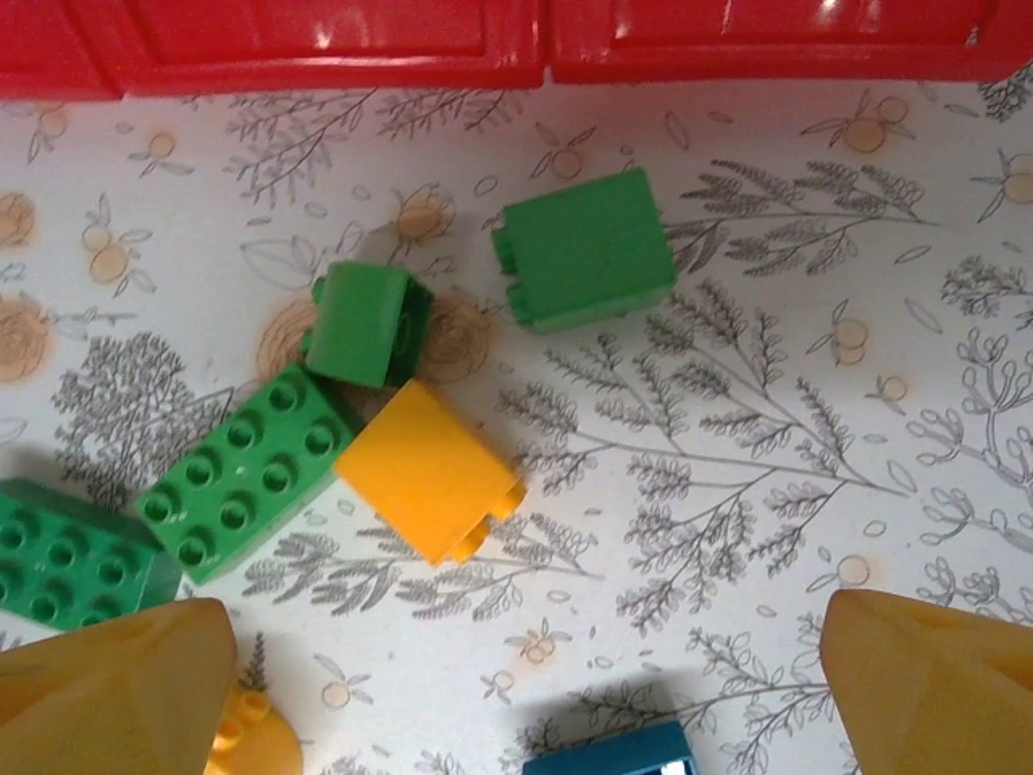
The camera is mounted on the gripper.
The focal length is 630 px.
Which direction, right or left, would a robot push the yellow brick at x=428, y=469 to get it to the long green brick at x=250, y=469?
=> Left
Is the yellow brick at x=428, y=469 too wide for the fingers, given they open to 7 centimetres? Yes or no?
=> No
